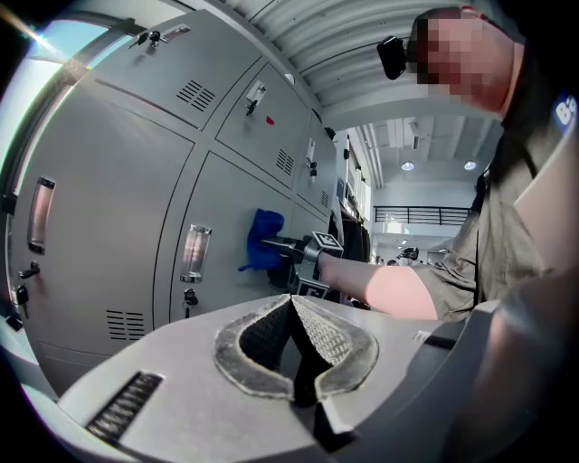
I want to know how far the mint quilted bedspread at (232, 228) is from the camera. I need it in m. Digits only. not in frame
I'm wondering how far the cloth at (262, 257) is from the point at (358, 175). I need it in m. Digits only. 5.00
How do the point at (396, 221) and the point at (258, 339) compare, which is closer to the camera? point at (258, 339)
